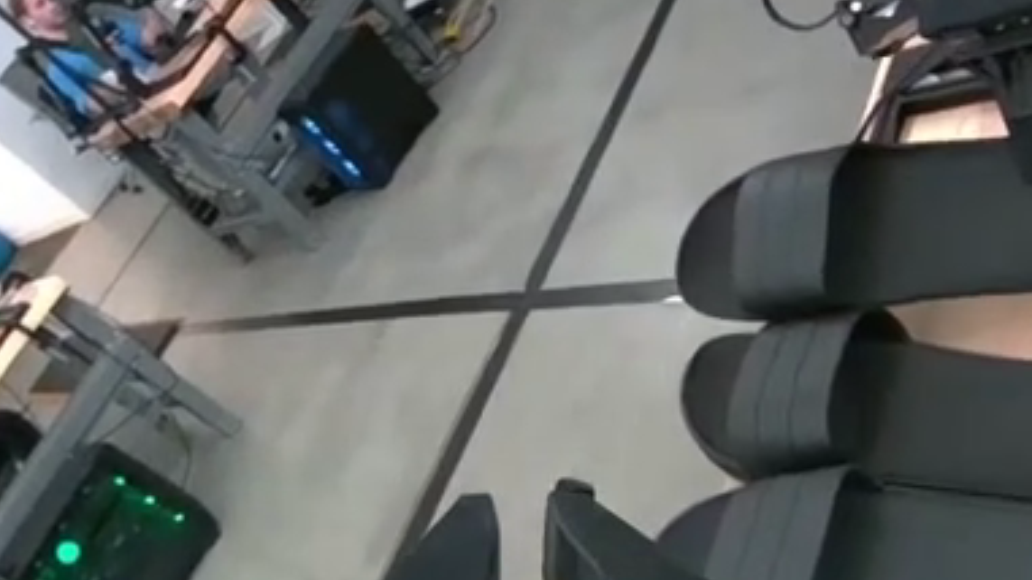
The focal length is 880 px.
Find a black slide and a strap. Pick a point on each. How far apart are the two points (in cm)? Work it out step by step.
Black slide: at (857, 226), depth: about 52.0 cm
Strap: at (767, 548), depth: about 44.5 cm
Gap across the image: about 19.5 cm
Depth gap = 52.0 - 44.5 = 7.5 cm
Straight-line distance = sqrt(gap across the image^2 + depth gap^2) = sqrt(19.5^2 + 7.5^2) = 20.9 cm
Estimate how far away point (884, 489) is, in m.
0.454
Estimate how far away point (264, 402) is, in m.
3.254
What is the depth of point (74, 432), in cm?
279.3
